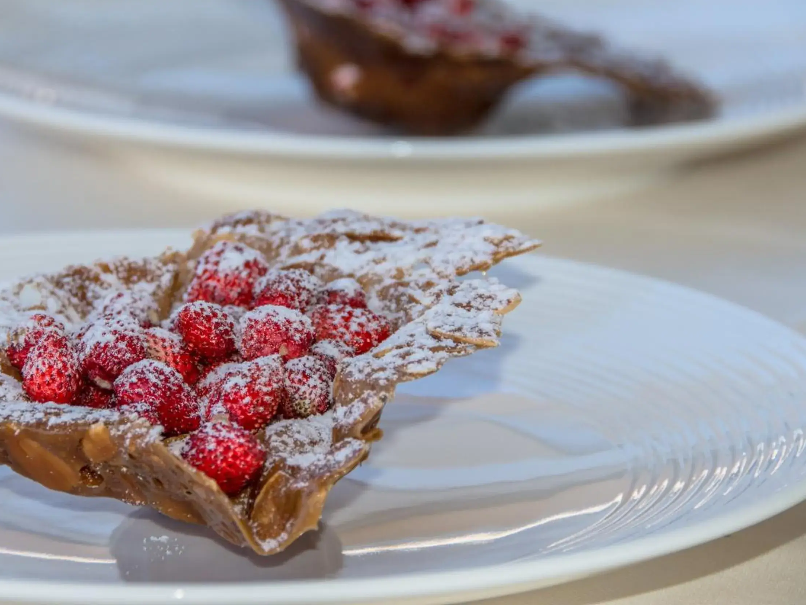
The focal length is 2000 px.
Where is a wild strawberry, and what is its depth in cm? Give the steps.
Pixel: (224, 454)
Edges: (187, 438), (260, 470)
Span in the image = √((260 − 187)² + (470 − 438)²) = 80 px
True span ≈ 1.3 cm
Depth = focal length × true span / span in the image = 2000 × 1.3 / 80 = 32.5 cm
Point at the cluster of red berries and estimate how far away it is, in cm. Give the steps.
Pixel: (209, 356)
Edges: (26, 382), (389, 333)
Span in the image = √((389 − 26)² + (382 − 333)²) = 366 px
True span ≈ 6.3 cm
Depth = focal length × true span / span in the image = 2000 × 6.3 / 366 = 34.4 cm
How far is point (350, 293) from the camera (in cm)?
36.7
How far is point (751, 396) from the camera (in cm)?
36.1
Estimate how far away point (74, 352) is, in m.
0.346
